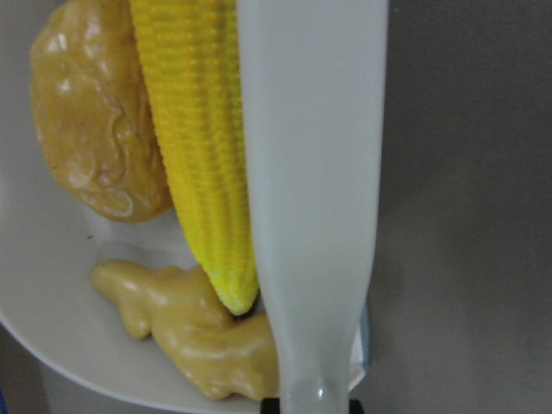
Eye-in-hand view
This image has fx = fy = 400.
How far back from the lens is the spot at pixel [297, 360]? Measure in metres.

Looks like 0.12m.

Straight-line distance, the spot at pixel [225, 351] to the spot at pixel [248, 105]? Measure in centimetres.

Approximately 12cm.

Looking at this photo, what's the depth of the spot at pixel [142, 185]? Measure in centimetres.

Maybe 16cm.

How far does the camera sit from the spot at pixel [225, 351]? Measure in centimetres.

Its depth is about 18cm.

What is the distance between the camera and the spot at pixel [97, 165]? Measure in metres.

I'd estimate 0.16m.

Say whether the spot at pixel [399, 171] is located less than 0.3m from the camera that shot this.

yes

